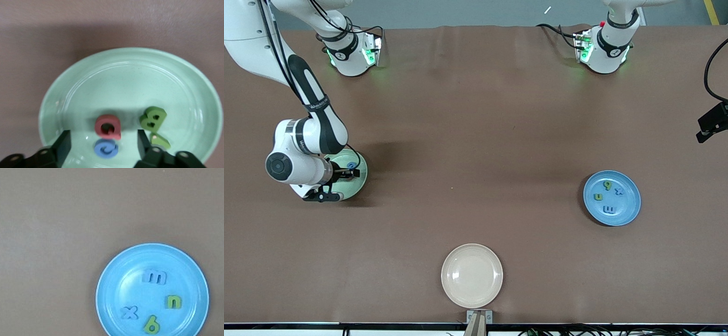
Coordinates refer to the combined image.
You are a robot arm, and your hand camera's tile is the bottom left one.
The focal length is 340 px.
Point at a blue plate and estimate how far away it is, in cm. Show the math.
Location: (118, 288)
Endpoints: (95, 299), (209, 299)
Apparent size = 209 - 95 = 114 px
Actual size ≈ 20.2 cm
Distance = focal length · actual size / apparent size = 340 · 20.2 / 114 = 60.2 cm
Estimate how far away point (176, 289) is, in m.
0.619
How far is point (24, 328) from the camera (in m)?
0.630
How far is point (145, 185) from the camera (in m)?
0.622
